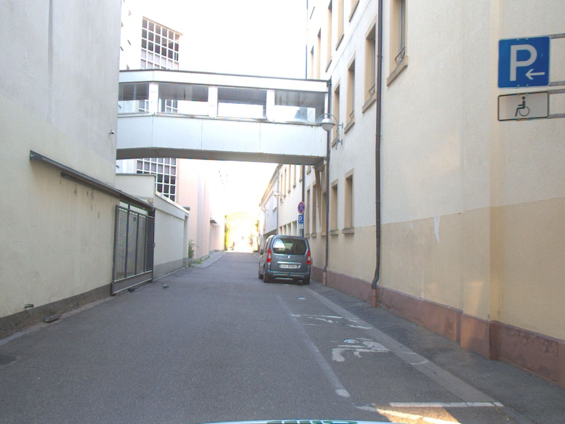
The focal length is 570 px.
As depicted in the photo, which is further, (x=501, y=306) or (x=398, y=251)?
(x=398, y=251)

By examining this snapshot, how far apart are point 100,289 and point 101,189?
6.47ft

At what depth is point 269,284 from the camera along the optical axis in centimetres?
2137

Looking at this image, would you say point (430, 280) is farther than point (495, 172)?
Yes

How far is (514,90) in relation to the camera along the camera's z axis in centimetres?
480

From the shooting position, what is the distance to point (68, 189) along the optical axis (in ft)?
31.4

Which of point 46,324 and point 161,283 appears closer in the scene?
point 46,324

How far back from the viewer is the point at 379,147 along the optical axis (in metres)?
12.8

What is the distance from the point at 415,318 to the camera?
1010 cm

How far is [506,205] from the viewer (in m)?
6.68

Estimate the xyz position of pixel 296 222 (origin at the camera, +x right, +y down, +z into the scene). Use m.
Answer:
(0.83, 0.57, 33.56)

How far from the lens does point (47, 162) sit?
838 centimetres

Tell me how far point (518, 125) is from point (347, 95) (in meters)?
13.3

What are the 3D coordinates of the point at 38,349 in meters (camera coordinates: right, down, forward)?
(-3.03, 1.62, 7.08)

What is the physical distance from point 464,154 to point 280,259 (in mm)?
13889

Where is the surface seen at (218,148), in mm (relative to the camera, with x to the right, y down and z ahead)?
(-2302, -2178, 20406)

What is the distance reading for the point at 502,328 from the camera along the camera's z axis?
22.0 ft

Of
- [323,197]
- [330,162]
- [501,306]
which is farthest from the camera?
[323,197]

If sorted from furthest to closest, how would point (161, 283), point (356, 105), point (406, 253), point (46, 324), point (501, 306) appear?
point (161, 283), point (356, 105), point (406, 253), point (46, 324), point (501, 306)

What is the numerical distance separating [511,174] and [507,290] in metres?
1.30

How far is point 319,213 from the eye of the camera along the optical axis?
23.4 meters

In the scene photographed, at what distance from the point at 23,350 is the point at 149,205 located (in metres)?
12.2

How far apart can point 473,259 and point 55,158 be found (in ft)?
20.8
